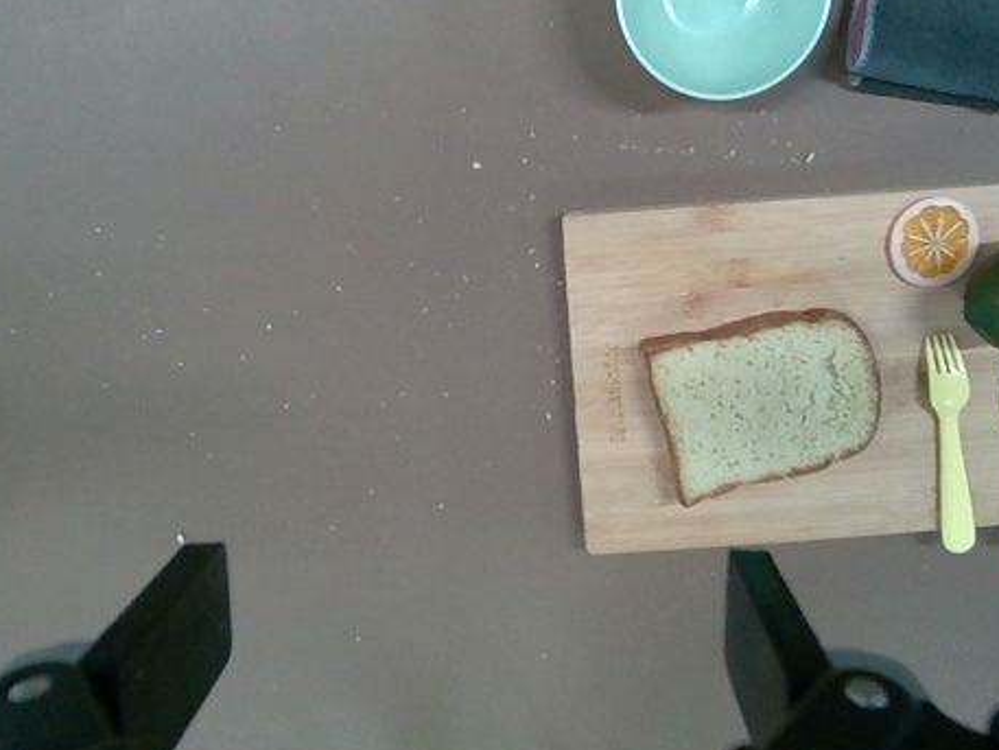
If the orange slice at column 936, row 237 and the plain brown wholemeal bread slice at column 770, row 394 are sorted by x with reverse=False, which ends up last, the orange slice at column 936, row 237 or the plain brown wholemeal bread slice at column 770, row 394?
(A) the plain brown wholemeal bread slice (B) the orange slice
(B)
Suppose the image were accidentally flipped left-to-right. On which side of centre would the plain brown wholemeal bread slice at column 770, row 394 then be, right or left?
(A) left (B) right
(A)
Pick false or true: the plain brown wholemeal bread slice at column 770, row 394 would be the longer one if set beside the orange slice at column 936, row 237.
(A) true (B) false
(A)
